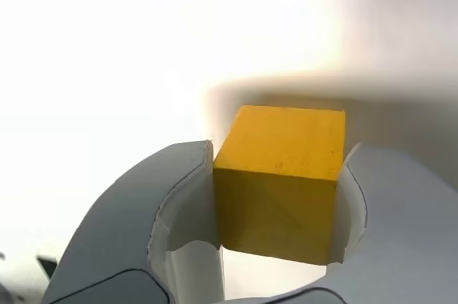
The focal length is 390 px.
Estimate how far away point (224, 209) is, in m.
0.116
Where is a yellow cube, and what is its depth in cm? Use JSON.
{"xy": [280, 206], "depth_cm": 11.1}
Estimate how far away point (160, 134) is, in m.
0.195
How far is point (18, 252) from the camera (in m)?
0.318
